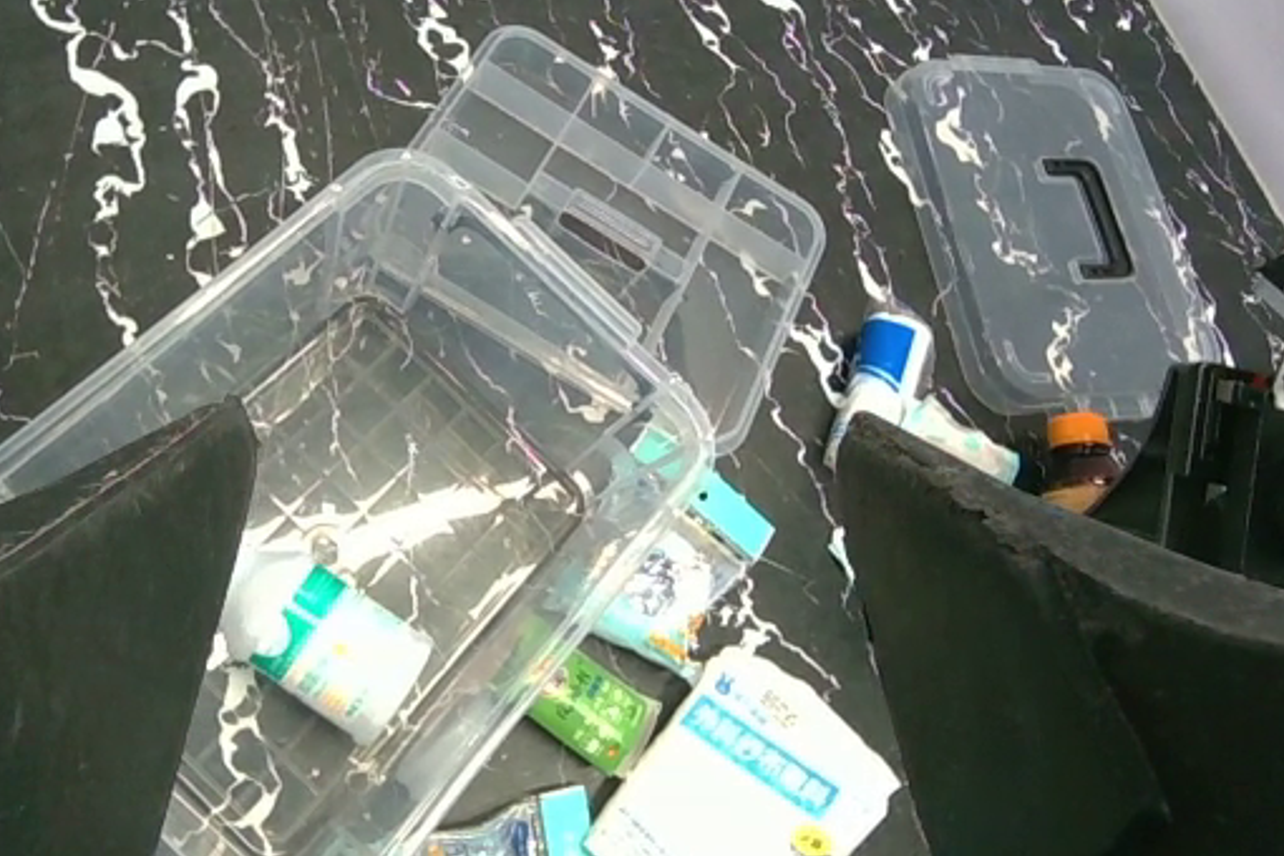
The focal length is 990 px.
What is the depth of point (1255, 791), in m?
0.061
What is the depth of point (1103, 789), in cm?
7.7
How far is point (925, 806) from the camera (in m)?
0.114
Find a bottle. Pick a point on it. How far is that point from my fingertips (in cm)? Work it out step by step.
Where the fingertips would meet: at (538, 434), depth ≈ 14.9 cm
Bottle: at (298, 623), depth ≈ 35.4 cm
Forward = object depth - fingertip depth = 35.4 - 14.9 = 20.5 cm
Right of the fingertips ≈ -8.9 cm
Down from the fingertips ≈ 9.4 cm
Distance = √(forward² + right² + down²) = √(20.5² + (-8.9)² + 9.4²) = 24.2 cm
